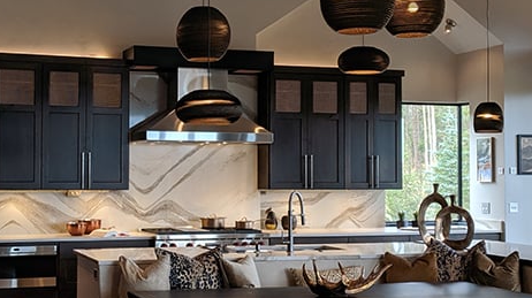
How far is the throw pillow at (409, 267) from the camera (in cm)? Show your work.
Edges: (380, 264), (436, 264)
Physical size ~ 39.3 cm
Size in pixels = 436 - 380 = 56 px
Focal length ~ 820 px
Distance from the camera = focal length * physical size / size in pixels = 820 * 39.3 / 56 = 575.5 cm
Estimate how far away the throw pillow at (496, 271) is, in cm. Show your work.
Edges: (471, 271), (520, 271)
Physical size ~ 33.8 cm
Size in pixels = 520 - 471 = 49 px
Distance from the camera = focal length * physical size / size in pixels = 820 * 33.8 / 49 = 565.6 cm
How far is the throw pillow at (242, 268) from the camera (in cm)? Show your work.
Edges: (223, 270), (257, 270)
Physical size ~ 22.6 cm
Size in pixels = 257 - 223 = 34 px
Distance from the camera = focal length * physical size / size in pixels = 820 * 22.6 / 34 = 545.1 cm
